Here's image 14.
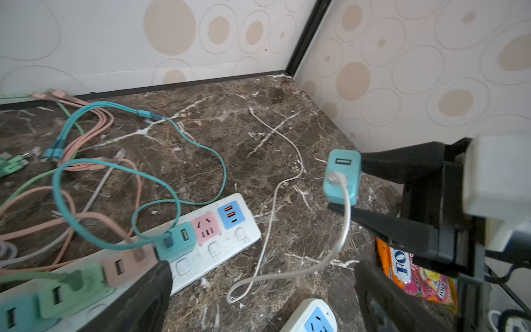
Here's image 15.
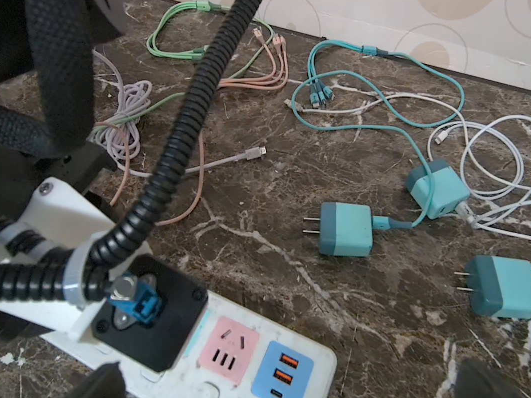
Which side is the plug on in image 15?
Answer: right
